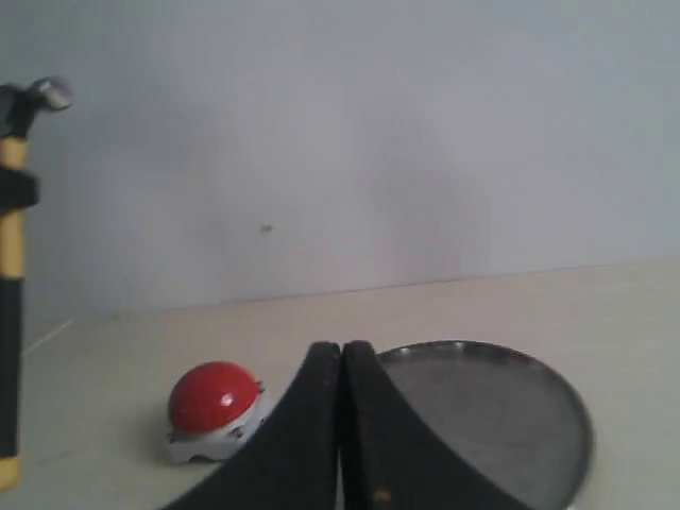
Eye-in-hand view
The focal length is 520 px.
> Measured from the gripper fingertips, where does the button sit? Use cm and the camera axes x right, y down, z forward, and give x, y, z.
-11.8, 12.0, 37.1
